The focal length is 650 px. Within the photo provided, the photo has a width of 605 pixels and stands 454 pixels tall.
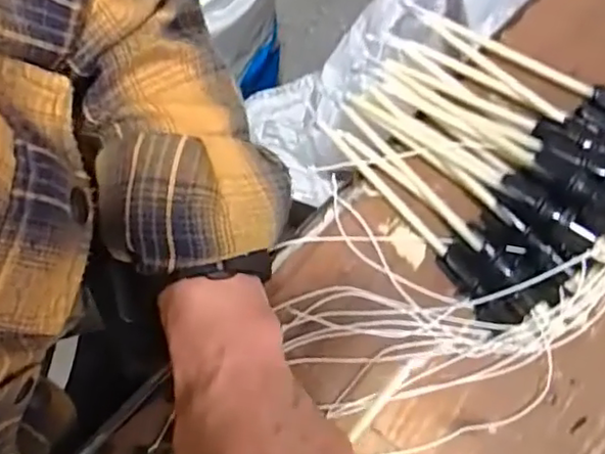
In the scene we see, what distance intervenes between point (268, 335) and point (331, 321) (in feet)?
0.469

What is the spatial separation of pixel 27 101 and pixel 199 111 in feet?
0.236

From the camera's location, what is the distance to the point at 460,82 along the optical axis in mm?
464

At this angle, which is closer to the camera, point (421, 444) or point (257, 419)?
point (257, 419)

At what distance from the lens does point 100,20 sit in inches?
10.74

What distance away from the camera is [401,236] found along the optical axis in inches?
17.56

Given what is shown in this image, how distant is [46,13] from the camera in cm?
25.2

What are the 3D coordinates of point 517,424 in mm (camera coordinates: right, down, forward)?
(143, 132, 424)

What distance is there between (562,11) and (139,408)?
424mm

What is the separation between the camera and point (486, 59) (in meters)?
0.467

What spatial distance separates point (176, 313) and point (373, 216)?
0.205m

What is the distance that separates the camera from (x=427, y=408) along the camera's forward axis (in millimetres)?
419

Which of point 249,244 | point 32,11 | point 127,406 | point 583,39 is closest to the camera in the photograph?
point 32,11

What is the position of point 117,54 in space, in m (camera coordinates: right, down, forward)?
(-0.079, -0.072, 0.283)

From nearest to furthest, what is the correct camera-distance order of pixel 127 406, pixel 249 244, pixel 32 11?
pixel 32 11
pixel 249 244
pixel 127 406

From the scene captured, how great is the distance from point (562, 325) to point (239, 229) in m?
0.237

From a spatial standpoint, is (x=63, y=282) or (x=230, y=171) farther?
(x=230, y=171)

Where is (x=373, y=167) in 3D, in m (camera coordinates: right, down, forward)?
(0.048, -0.039, 0.446)

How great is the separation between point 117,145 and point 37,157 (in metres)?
0.061

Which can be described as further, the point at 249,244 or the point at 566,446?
the point at 566,446

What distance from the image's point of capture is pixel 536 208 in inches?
15.91

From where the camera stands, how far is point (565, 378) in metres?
0.432

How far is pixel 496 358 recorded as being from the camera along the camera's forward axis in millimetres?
422
